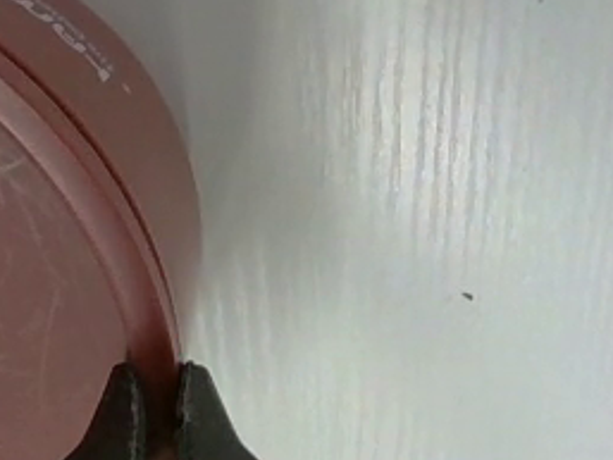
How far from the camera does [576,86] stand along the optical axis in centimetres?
23.6

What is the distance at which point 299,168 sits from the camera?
0.240m

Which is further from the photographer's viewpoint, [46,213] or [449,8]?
[449,8]

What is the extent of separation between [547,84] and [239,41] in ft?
0.246

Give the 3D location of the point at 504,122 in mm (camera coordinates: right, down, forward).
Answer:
(48, -26, 238)

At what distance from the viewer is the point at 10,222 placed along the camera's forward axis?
139 mm

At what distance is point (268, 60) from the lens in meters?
0.231

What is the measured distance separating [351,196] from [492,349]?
0.058m

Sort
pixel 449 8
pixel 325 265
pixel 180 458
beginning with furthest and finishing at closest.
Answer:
pixel 325 265 > pixel 449 8 > pixel 180 458

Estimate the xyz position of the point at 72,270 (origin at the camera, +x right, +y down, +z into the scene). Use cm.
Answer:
(-3.6, 0.6, 14.2)

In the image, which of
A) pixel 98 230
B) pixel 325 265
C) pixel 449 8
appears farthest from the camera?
pixel 325 265

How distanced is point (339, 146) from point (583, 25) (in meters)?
0.063

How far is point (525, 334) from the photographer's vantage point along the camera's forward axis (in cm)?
25.7

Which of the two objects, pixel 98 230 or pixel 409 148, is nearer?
pixel 98 230

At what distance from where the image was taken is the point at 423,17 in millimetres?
229

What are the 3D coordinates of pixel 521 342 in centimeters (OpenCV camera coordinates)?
(5.6, 3.0, 25.8)

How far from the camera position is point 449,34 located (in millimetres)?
231

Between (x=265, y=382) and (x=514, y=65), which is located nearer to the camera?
(x=514, y=65)

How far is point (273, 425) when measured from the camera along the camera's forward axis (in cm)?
26.4

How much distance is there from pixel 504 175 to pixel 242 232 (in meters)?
0.067

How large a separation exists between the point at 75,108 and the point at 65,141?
17 mm

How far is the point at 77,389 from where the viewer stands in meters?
0.151

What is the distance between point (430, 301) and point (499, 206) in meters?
0.031
